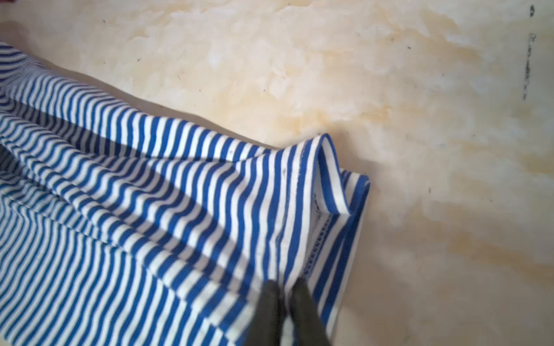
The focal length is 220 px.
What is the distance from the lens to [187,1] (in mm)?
214

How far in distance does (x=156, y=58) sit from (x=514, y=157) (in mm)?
274

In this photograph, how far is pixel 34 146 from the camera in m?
0.181

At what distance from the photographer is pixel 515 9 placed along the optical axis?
0.461 ft

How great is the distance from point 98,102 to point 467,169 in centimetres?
26.9

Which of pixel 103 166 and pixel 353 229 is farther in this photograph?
pixel 103 166

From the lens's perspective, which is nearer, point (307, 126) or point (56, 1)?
point (307, 126)

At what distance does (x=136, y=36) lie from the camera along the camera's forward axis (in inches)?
8.59

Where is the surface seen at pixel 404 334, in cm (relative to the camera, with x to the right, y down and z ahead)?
(6.7, 7.9, 11.2)

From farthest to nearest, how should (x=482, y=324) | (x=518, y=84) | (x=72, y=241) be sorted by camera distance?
(x=72, y=241)
(x=518, y=84)
(x=482, y=324)

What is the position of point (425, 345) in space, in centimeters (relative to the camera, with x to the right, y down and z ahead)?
(7.6, 8.2, 10.9)

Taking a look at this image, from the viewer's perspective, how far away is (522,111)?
0.410 feet

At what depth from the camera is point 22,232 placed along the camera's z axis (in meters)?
0.176

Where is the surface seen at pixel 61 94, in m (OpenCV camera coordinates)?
(-0.190, -0.064, 0.196)

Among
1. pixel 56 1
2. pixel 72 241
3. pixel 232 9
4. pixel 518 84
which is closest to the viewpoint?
pixel 518 84

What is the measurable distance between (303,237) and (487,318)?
0.099 m

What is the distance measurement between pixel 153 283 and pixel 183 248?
0.103ft

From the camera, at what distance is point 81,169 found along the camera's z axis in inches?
6.53

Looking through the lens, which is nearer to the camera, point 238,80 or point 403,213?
point 403,213

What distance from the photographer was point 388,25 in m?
0.158

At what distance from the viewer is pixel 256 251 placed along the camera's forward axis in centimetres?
13.0

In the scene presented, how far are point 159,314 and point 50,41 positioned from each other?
0.305 m
